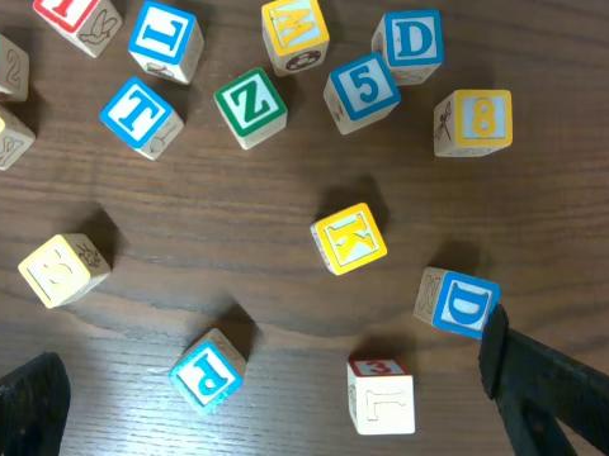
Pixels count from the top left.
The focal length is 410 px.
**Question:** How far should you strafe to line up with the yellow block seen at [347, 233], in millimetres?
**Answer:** 42 mm right

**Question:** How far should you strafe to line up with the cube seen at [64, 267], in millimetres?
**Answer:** 108 mm left

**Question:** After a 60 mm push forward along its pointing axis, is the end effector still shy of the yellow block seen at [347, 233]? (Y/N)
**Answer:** Y

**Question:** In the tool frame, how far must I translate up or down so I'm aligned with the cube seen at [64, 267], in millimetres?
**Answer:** 40 mm down

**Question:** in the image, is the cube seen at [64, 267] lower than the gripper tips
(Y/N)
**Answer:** N

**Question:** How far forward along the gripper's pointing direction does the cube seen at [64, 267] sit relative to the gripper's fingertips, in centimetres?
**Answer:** 11.8 cm

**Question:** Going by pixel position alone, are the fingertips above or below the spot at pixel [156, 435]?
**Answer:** above

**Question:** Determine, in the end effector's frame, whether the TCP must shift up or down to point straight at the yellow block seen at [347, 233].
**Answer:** down

